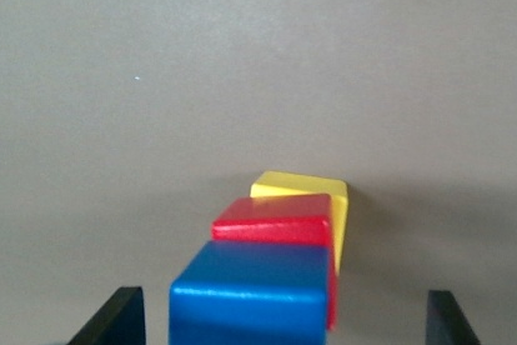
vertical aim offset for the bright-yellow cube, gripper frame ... Up by 1.8 cm
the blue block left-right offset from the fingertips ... Left by 1.2 cm
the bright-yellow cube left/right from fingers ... Left by 1.5 cm
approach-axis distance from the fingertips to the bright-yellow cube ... 10.5 cm
